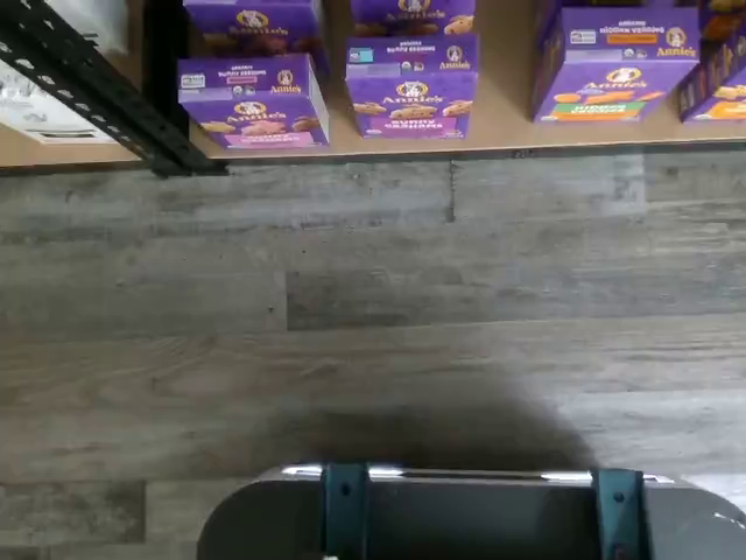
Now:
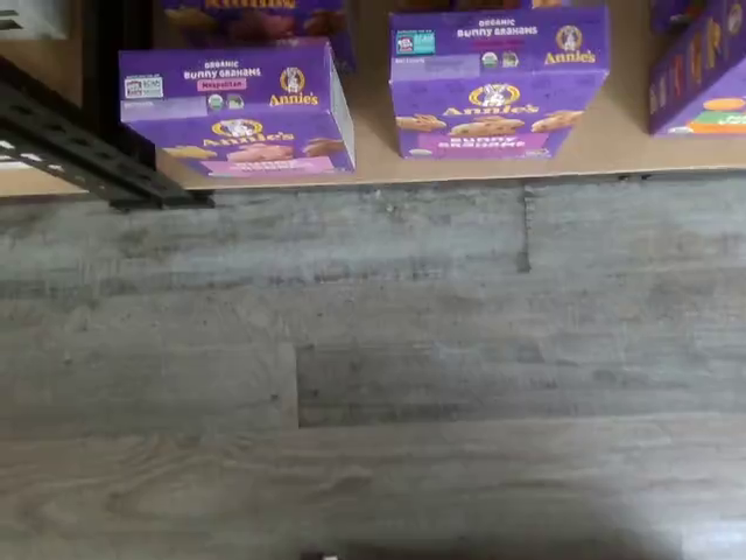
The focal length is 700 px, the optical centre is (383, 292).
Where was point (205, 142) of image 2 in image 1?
[229, 119]
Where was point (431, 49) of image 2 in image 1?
[371, 59]
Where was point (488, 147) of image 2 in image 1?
[418, 128]
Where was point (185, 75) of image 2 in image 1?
[219, 74]
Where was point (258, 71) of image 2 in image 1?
[264, 72]
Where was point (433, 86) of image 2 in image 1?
[372, 82]
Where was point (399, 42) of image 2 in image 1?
[351, 55]
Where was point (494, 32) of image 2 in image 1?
[409, 49]
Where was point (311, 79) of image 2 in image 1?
[297, 77]
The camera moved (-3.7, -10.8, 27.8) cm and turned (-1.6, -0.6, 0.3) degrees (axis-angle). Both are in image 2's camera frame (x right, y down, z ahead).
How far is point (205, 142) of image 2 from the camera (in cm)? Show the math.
Match in image 1: (229, 119)
Lens distortion: small
Without the rotation = (229, 119) rotated by (1.6, 0.6, -0.3) degrees = (235, 99)
Shift in y = 99 − 142 = -43 px
Pixels from centre = 99 − 292 = -193 px
Depth = (focal length × move down − pixels from centre × move ahead) / shift = (700 × (-10.8) − (-193) × 27.8) / (-43) = (-7560 − (-5365.4)) / (-43) = -2194.6 / (-43) = 51.0 cm
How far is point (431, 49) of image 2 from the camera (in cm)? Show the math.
Match in image 1: (371, 59)
Lens distortion: small
Without the rotation = (371, 59) rotated by (1.6, 0.6, -0.3) degrees = (377, 37)
Shift in x = 377 − 431 = -54 px
Pixels from centre = 377 − 383 = -6 px
Depth = (focal length × move right − pixels from centre × move ahead) / shift = (700 × (-3.7) − (-6) × 27.8) / (-54) = (-2590 − (-166.8)) / (-54) = -2423.2 / (-54) = 44.9 cm
